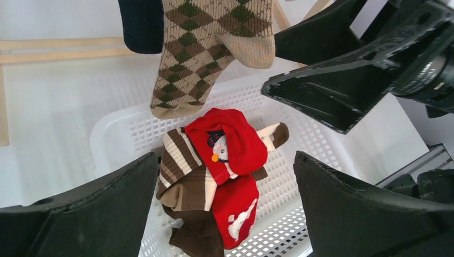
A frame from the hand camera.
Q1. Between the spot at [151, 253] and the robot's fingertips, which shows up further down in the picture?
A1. the spot at [151, 253]

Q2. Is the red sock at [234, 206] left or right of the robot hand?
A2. right

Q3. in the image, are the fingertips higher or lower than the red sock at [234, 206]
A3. higher

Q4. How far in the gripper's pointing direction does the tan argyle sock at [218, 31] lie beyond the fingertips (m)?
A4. 0.082 m

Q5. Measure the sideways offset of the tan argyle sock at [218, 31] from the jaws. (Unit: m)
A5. left 0.006 m

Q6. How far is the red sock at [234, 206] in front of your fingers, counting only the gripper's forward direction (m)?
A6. 0.043 m

